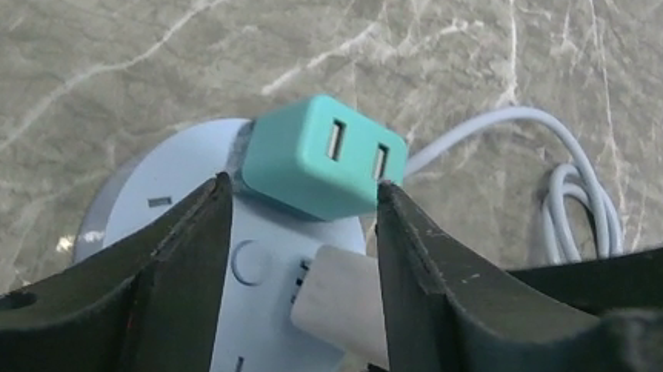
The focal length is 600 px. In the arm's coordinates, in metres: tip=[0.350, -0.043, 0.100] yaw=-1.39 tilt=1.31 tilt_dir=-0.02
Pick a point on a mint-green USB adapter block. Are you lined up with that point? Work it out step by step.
Mint-green USB adapter block: pixel (317, 157)
Going straight down, the gripper lands at: (161, 239)
Error right in the picture ≈ 0.014 m
Error up in the picture ≈ 0.015 m
Picture right, in the arm's axes = (cos(yaw), sin(yaw)) = (cos(-1.39), sin(-1.39)) = (0.180, -0.984)
Picture up, in the arm's axes = (-sin(yaw), cos(yaw)) = (0.984, 0.180)
Move = error right × picture right + error up × picture up = 0.014 × (0.180, -0.984) + 0.015 × (0.984, 0.180) = (0.017, -0.011) m
Target = tip + move = (0.350, -0.043) + (0.017, -0.011) = (0.367, -0.054) m
Length of the move = √(0.017² + (-0.011)²) = 0.02025 m
Lined up (within 0.02 m)? 0.02025 ≥ 0.02, so no
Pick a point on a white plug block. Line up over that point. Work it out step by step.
White plug block: pixel (337, 309)
Going straight down, the gripper lands at: (161, 239)
Error right in the picture ≈ 0.033 m
Error up in the picture ≈ -0.025 m
Picture right, in the arm's axes = (cos(yaw), sin(yaw)) = (cos(-1.39), sin(-1.39)) = (0.180, -0.984)
Picture up, in the arm's axes = (-sin(yaw), cos(yaw)) = (0.984, 0.180)
Move = error right × picture right + error up × picture up = 0.033 × (0.180, -0.984) + (-0.025) × (0.984, 0.180) = (-0.019, -0.037) m
Target = tip + move = (0.350, -0.043) + (-0.019, -0.037) = (0.331, -0.080) m
Length of the move = √((-0.019)² + (-0.037)²) = 0.042 m
Lined up to begin with (within 0.02 m)? 0.042 ≥ 0.02, so no
